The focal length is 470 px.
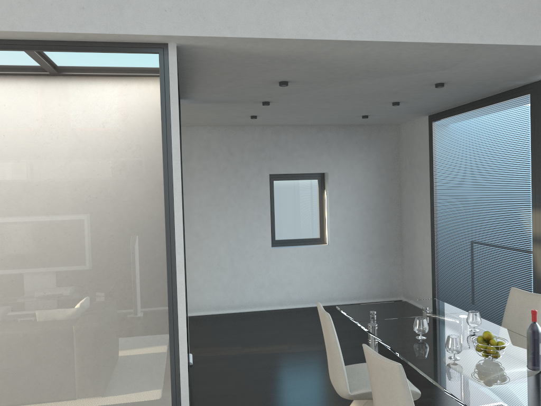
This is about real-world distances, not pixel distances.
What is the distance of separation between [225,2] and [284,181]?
440 cm

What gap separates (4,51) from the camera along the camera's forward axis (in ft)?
9.10

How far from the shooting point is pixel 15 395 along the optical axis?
283 cm

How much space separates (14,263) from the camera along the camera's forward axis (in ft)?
9.22

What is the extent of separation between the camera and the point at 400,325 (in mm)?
3453

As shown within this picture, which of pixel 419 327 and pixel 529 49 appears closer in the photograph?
pixel 419 327

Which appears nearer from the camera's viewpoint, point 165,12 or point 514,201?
point 165,12

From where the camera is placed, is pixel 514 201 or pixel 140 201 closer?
pixel 140 201

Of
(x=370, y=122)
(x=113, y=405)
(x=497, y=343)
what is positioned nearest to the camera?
(x=497, y=343)

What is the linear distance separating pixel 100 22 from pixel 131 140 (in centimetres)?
70

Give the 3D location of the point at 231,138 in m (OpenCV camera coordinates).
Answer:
(-0.56, -0.93, 6.76)

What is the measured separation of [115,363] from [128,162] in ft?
4.12

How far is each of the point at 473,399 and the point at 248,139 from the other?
5105 millimetres

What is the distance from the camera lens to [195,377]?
176 inches

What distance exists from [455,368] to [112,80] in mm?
2627

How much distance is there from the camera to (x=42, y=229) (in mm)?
2834

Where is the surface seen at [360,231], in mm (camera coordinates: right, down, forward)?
(1364, 438, 7135)

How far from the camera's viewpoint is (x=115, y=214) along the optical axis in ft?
9.54

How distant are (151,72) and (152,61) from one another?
73 mm

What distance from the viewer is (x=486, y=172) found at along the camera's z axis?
517 centimetres

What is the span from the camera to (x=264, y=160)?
22.5ft

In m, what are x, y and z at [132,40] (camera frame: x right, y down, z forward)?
(-0.84, -0.99, 2.86)

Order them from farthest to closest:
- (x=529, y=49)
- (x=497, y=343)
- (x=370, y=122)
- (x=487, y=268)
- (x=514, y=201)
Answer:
1. (x=370, y=122)
2. (x=487, y=268)
3. (x=514, y=201)
4. (x=529, y=49)
5. (x=497, y=343)
